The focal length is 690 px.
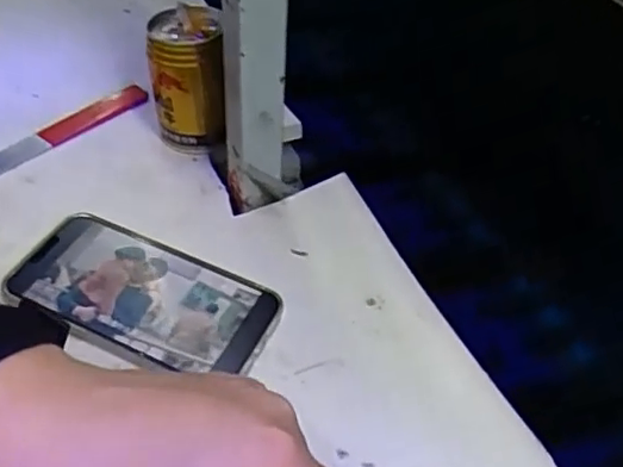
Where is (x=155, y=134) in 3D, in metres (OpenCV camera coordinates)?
(-0.124, -0.079, 0.543)

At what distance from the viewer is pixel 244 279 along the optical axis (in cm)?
43.9

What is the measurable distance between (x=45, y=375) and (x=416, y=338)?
0.26 m

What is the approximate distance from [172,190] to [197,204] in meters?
0.03

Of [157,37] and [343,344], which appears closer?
[343,344]

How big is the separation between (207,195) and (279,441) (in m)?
0.31

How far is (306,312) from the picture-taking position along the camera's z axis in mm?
430

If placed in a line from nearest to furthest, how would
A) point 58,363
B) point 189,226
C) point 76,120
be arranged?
point 58,363 → point 189,226 → point 76,120

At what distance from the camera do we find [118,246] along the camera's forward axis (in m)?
0.45

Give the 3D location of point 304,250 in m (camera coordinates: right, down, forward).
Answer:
(-0.005, 0.012, 0.469)

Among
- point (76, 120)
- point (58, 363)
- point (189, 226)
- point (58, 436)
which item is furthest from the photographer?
point (76, 120)

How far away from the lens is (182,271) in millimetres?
439

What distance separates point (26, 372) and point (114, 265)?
0.23m

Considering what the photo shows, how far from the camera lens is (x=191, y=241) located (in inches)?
18.93

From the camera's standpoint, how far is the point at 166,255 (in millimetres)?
446

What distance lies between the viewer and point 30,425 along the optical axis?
0.20 meters

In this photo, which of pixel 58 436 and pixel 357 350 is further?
pixel 357 350

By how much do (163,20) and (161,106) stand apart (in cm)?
6.2

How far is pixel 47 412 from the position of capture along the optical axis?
20.3 cm

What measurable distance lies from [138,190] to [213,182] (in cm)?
5.7

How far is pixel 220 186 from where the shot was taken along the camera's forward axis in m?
0.50

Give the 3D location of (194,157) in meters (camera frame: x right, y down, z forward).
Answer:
(-0.088, -0.057, 0.520)

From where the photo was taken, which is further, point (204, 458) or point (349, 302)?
point (349, 302)
